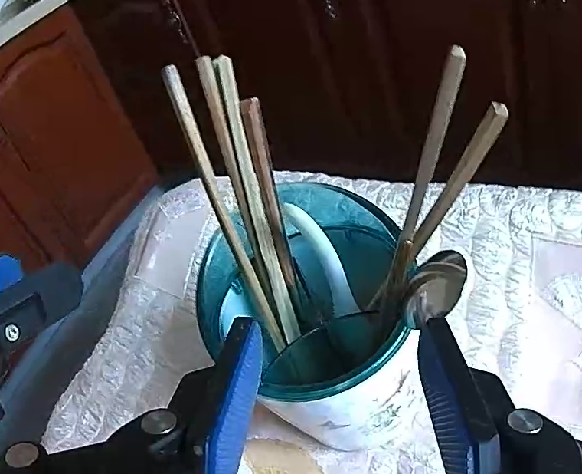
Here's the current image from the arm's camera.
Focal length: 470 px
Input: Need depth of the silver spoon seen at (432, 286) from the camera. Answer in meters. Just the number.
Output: 0.213
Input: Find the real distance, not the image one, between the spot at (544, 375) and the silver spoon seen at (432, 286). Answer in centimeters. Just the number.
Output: 13.8
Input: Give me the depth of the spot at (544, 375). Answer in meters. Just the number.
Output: 0.274
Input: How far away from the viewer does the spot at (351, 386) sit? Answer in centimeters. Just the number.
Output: 20.9
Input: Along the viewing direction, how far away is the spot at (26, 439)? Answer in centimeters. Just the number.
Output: 105.6
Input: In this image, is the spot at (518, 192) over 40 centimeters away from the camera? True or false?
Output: False.
